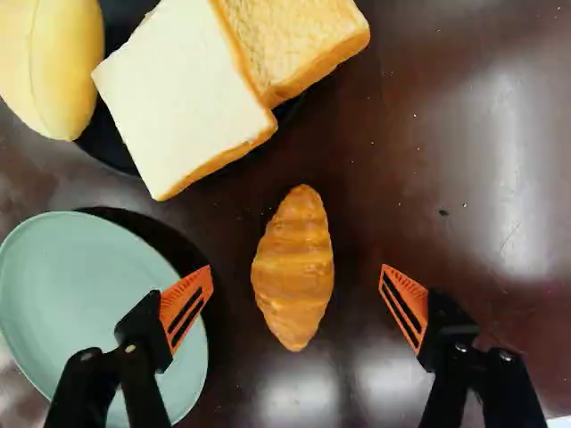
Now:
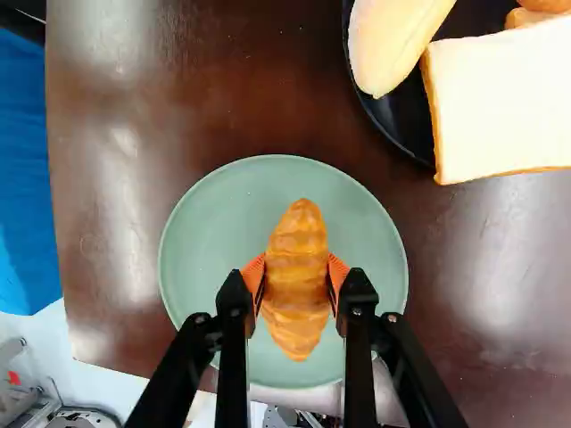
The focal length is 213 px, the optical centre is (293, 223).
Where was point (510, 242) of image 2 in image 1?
hidden
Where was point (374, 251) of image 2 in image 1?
[159, 280]
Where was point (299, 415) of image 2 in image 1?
out of view
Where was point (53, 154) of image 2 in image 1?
out of view
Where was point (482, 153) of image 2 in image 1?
[167, 160]
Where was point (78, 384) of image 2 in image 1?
out of view
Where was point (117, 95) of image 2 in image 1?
out of view
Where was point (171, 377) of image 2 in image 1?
on the gripper
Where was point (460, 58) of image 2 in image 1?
[114, 75]
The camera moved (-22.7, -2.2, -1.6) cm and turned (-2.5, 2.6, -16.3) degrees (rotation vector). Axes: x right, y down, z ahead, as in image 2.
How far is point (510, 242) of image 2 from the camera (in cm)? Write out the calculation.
Same point in image 1: hidden, so can't triangulate
Estimated depth ≈ 20.9 cm
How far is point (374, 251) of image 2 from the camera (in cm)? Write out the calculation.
Same point in image 1: (159, 280)
Lens distortion: small
Corrected for the turn = (159, 280) rotated by (2.5, -2.6, 16.3) degrees = (136, 230)
Parallax in x = 136 − 374 = -238 px
Pixels from centre = 136 − 293 = -157 px
Depth = (focal length × move right − pixels from centre × move ahead) ÷ parallax = (213 × (-22.7) − (-157) × (-1.6)) ÷ (-238) = (-4835.1 − 251.2) ÷ (-238) = -5086.3 ÷ (-238) = 21.4 cm
